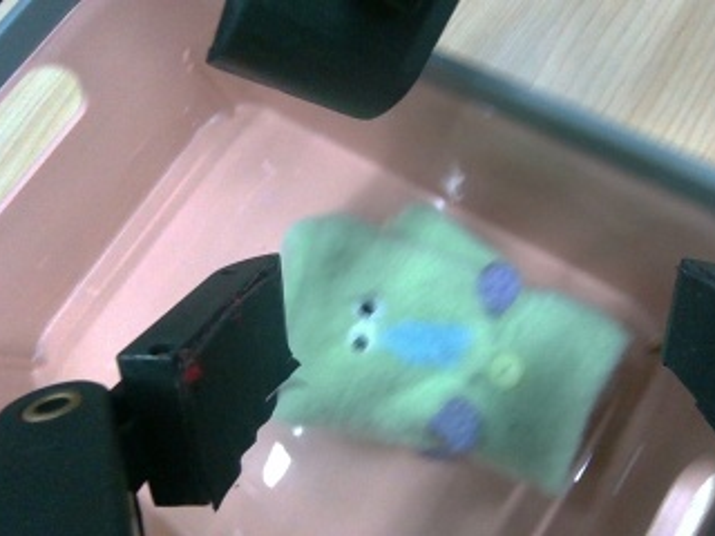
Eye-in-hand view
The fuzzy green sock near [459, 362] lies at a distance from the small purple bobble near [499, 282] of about 2.8 centimetres.
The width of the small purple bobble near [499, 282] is 1.5 centimetres.
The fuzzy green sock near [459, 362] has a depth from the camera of 14.7 centimetres.
